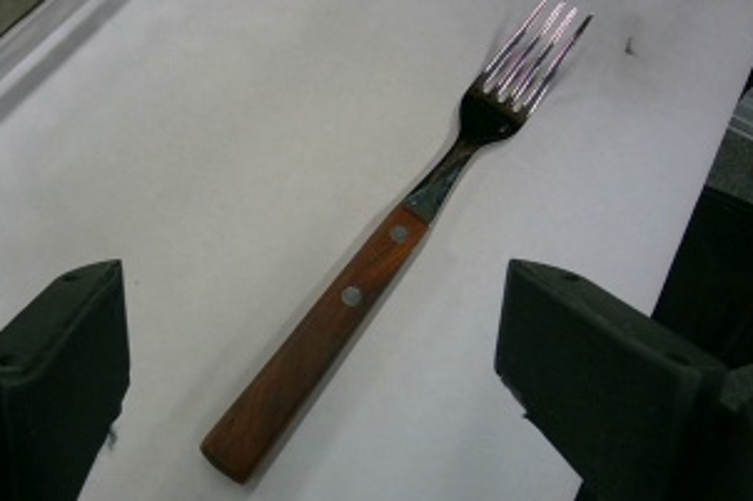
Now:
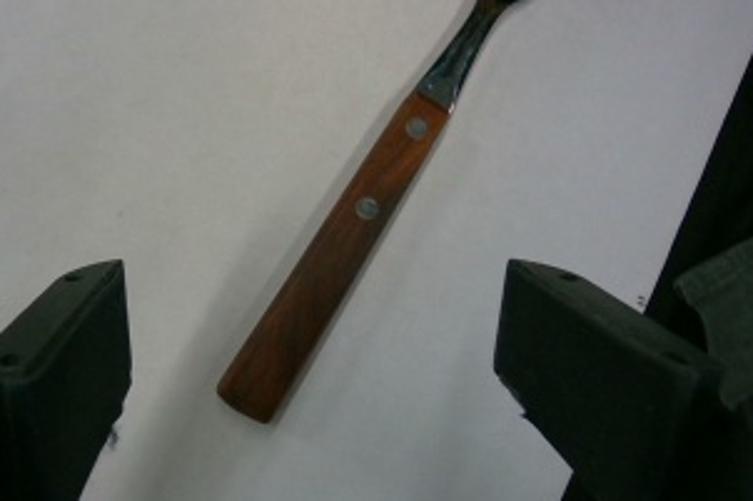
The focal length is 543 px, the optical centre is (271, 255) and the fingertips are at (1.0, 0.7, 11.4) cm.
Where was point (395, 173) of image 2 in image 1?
[378, 269]
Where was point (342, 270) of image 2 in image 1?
[326, 348]
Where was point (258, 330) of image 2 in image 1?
[244, 395]
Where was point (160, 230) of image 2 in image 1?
[169, 299]
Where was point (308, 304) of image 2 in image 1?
[292, 375]
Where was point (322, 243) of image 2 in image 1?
[310, 321]
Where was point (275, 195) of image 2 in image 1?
[273, 280]
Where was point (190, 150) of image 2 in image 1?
[205, 236]
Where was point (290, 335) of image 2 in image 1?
[273, 401]
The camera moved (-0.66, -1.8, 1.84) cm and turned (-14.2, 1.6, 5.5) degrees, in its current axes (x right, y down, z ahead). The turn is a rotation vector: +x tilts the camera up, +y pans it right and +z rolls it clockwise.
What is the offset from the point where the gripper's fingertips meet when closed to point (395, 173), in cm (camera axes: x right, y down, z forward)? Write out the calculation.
Match in image 1: (378, 269)
Lens distortion: small
With the camera's turn undone = (378, 269) rotated by (14.2, -1.6, -5.5) degrees = (359, 123)
Shift in y = 123 − 173 = -50 px
Pixels from centre = 123 − 255 = -132 px
Depth = (focal length × move down − pixels from centre × move ahead) ÷ shift = (543 × (-1.8) − (-132) × 1.84) ÷ (-50) = (-977.4 − (-242.88)) ÷ (-50) = -734.52 ÷ (-50) = 14.7 cm
Right of the camera = (x − centre x) × depth ÷ focal length = (395 − 271) × 14.7 ÷ 543 = 3.4 cm
Down from the camera = (y − centre y) × depth ÷ focal length = (173 − 255) × 14.7 ÷ 543 = -2.2 cm
From the fingertips = (right, down, depth) − fingertips = (3.4, -2.2, 14.7) − (1.0, 0.7, 11.4) = (2.4, -2.9, 3.3) cm
Is that point where the fingertips would close? no
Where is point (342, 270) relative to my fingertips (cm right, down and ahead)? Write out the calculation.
Match in image 1: (326, 348)
Lens distortion: small
With the camera's turn undone = (326, 348) rotated by (14.2, -1.6, -5.5) degrees = (312, 208)
Shift in y = 208 − 270 = -62 px
Pixels from centre = 208 − 255 = -47 px
Depth = (focal length × move down − pixels from centre × move ahead) ÷ shift = (543 × (-1.8) − (-47) × 1.84) ÷ (-62) = (-977.4 − (-86.48)) ÷ (-62) = -890.92 ÷ (-62) = 14.4 cm
Right of the camera = (x − centre x) × depth ÷ focal length = (342 − 271) × 14.4 ÷ 543 = 1.9 cm
Down from the camera = (y − centre y) × depth ÷ focal length = (270 − 255) × 14.4 ÷ 543 = 0.4 cm
From the fingertips = (right, down, depth) − fingertips = (1.9, 0.4, 14.4) − (1.0, 0.7, 11.4) = (0.9, -0.3, 3.0) cm
Is that point where the fingertips would close? no
